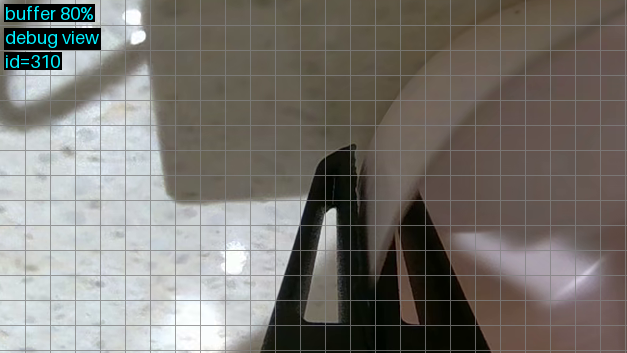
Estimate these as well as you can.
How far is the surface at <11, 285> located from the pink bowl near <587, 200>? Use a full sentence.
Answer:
Measured point to point, the surface at <11, 285> and the pink bowl near <587, 200> are 17.1 cm apart.
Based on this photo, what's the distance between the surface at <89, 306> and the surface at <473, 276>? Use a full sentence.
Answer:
The 3D distance between the surface at <89, 306> and the surface at <473, 276> comes to 11.8 cm.
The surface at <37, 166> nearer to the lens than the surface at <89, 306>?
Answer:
yes
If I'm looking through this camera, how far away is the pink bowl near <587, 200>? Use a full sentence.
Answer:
The pink bowl near <587, 200> is at a depth of 15.4 cm.
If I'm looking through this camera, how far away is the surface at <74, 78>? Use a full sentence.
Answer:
The estimated depth of the surface at <74, 78> from the camera is 11.8 cm.
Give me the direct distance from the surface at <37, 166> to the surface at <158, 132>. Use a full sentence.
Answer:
The Euclidean distance from the surface at <37, 166> to the surface at <158, 132> measures 3.2 cm.
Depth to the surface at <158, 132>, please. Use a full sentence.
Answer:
The camera is separated from the surface at <158, 132> by 12.7 cm.
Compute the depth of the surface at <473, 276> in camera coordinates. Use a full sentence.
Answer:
The camera is separated from the surface at <473, 276> by 16.0 cm.
